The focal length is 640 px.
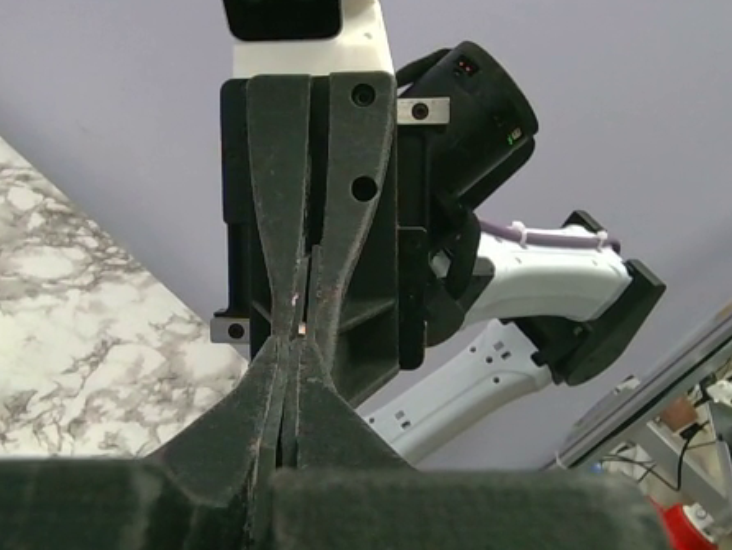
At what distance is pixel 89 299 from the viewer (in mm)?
734

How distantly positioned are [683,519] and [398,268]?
1415mm

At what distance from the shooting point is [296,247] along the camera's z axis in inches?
7.20

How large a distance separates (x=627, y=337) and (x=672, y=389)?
0.998 ft

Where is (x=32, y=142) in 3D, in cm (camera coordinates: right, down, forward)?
(-48.5, -19.3, 89.4)

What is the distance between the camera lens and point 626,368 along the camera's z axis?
81.7 cm

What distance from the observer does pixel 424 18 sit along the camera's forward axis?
2.448ft

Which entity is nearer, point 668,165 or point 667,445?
point 668,165

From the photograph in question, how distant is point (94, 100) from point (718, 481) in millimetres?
933

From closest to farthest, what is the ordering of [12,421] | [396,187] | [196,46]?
[396,187]
[12,421]
[196,46]

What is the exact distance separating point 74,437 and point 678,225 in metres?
0.685

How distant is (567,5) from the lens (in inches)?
28.12

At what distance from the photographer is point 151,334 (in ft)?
2.521

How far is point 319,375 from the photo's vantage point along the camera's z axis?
0.118 meters

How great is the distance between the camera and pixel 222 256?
88.4 cm

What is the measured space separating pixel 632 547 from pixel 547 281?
0.426 metres

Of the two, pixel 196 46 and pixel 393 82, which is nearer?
pixel 393 82

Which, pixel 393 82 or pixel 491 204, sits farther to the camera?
pixel 491 204

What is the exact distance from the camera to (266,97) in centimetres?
20.6

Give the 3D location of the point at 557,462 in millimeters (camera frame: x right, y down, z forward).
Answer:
(244, 241, 844)

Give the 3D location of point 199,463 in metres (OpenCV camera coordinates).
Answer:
(-0.020, 0.023, 0.077)

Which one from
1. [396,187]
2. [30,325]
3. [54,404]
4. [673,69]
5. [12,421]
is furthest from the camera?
[673,69]

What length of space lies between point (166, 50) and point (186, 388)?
1.439 feet
